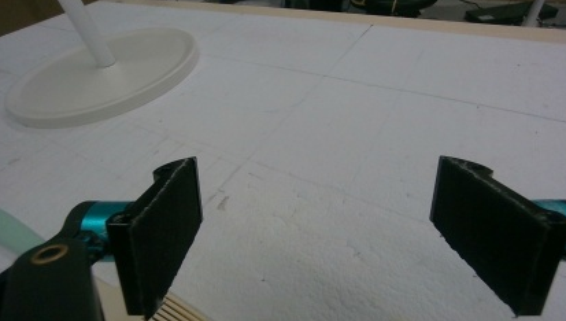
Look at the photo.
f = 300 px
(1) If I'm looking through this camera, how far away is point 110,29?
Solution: 47.8 centimeters
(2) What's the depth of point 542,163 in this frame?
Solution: 17.8 centimeters
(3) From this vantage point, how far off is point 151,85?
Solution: 29.1 centimeters
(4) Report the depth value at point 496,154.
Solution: 18.8 centimeters
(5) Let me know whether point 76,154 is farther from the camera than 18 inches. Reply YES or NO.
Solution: NO
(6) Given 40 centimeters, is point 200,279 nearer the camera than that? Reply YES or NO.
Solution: YES
